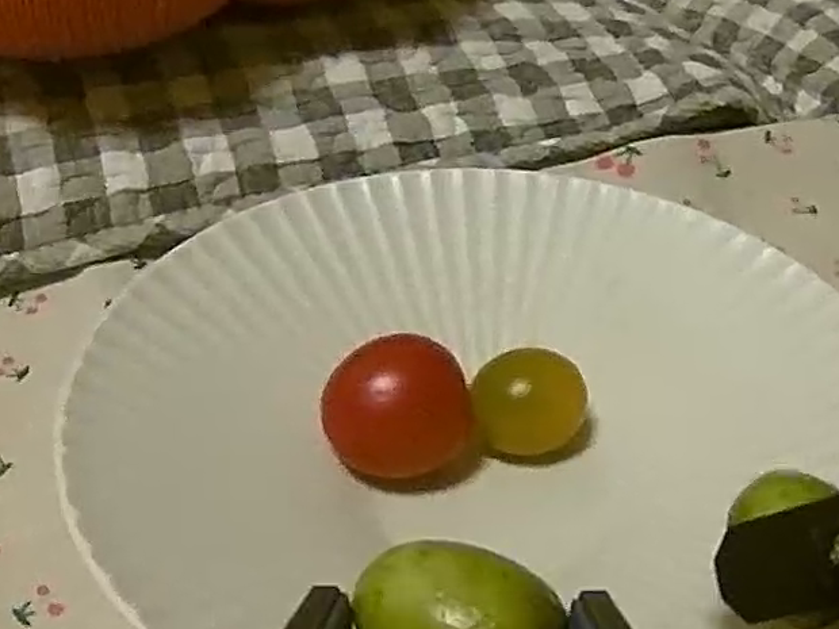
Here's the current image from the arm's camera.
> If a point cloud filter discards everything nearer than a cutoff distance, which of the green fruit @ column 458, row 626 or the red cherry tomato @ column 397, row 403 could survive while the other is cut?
the red cherry tomato
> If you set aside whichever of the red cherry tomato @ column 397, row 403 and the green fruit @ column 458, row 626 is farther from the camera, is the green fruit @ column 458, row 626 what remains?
yes
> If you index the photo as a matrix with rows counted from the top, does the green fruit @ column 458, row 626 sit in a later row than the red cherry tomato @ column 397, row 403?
yes
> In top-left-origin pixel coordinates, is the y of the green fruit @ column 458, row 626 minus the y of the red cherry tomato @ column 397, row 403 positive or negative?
positive
